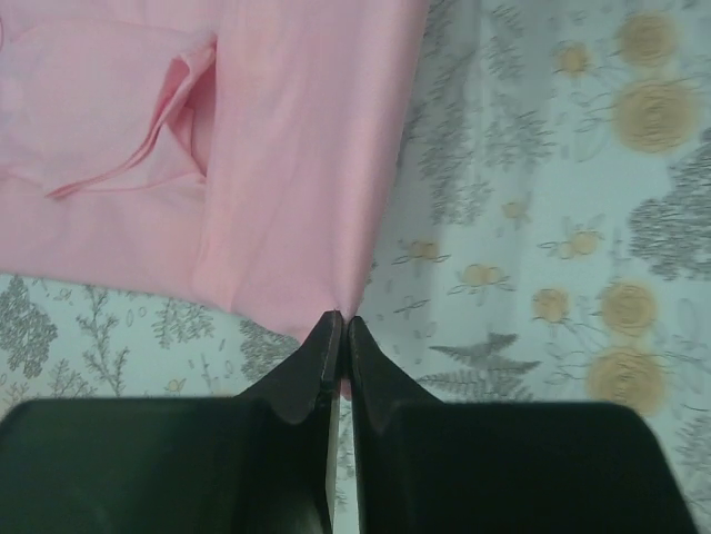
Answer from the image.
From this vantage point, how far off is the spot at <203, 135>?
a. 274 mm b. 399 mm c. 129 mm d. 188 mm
a
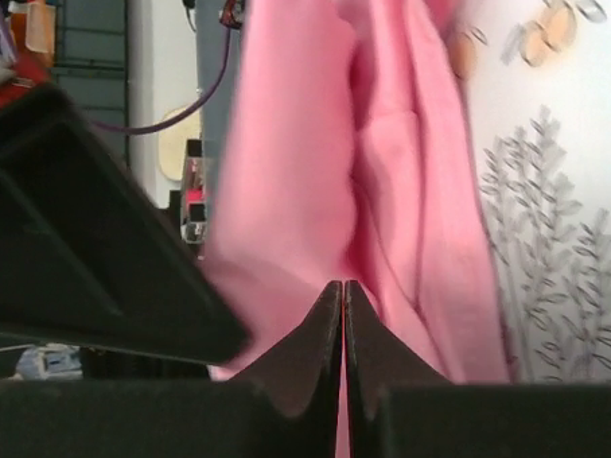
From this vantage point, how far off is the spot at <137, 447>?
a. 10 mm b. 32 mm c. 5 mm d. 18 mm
b
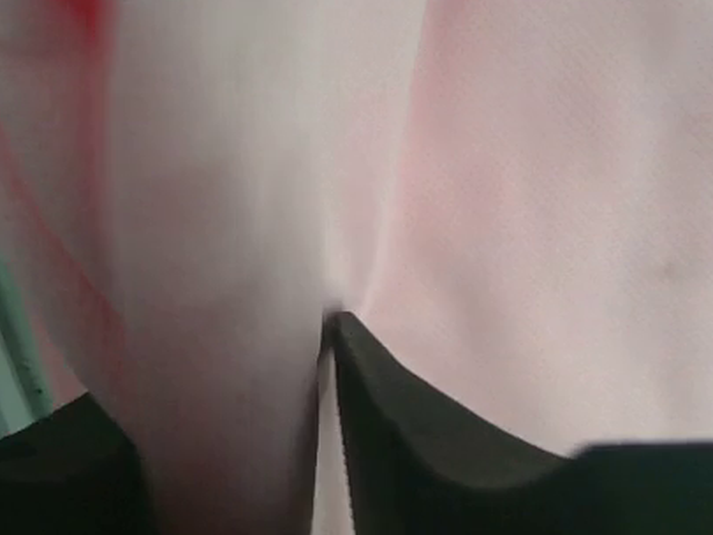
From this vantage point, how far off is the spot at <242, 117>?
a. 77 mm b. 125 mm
b
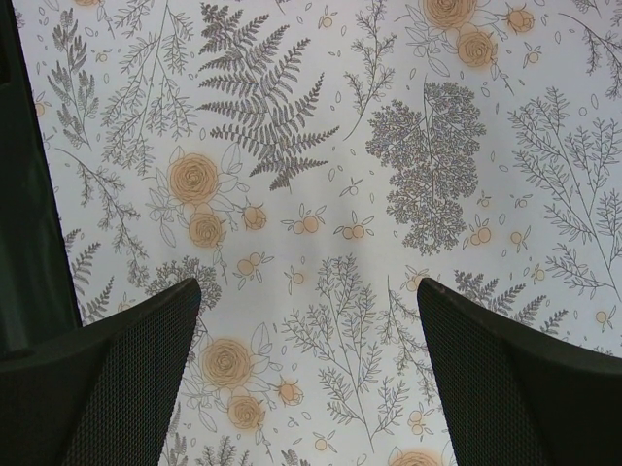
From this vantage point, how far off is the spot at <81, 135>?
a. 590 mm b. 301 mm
b
